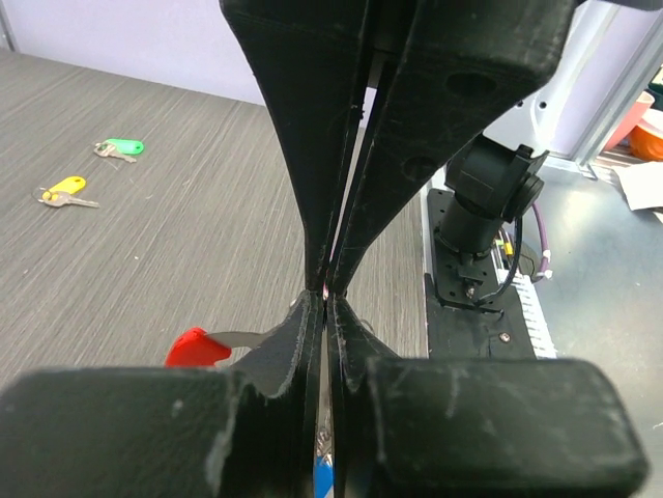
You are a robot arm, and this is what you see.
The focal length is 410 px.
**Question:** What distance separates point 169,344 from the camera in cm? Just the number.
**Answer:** 33

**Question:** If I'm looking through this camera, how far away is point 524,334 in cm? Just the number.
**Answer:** 40

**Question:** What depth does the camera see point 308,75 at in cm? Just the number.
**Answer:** 7

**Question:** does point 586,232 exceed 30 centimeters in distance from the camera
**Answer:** yep

